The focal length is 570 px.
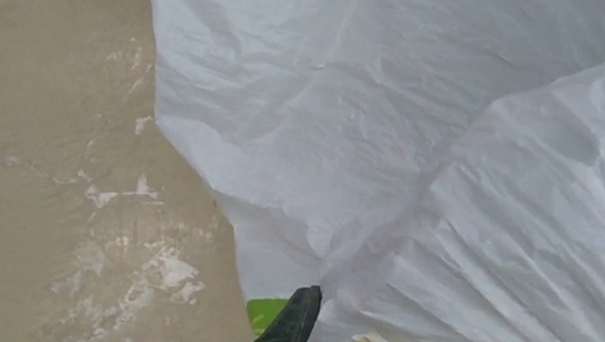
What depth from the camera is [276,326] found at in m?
0.113

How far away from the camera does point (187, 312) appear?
33.5cm

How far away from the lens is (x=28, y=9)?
0.361 m

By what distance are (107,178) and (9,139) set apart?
0.061 m

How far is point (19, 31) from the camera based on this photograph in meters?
0.359

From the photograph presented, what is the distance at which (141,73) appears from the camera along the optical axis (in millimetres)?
355

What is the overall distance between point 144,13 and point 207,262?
0.508ft

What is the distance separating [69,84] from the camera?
0.354 meters

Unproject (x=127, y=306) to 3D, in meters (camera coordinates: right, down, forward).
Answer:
(-0.101, 0.079, 0.336)

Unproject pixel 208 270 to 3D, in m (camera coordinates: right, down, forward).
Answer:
(-0.054, 0.059, 0.339)

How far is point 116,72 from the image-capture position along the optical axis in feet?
1.166

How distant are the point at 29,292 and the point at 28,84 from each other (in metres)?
0.122

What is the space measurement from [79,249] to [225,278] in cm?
8.6

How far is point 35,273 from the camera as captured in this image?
33.9 cm

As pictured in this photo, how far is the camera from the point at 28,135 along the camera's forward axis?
1.148ft

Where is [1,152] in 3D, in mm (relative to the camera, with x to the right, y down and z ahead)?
(-174, -10, 348)
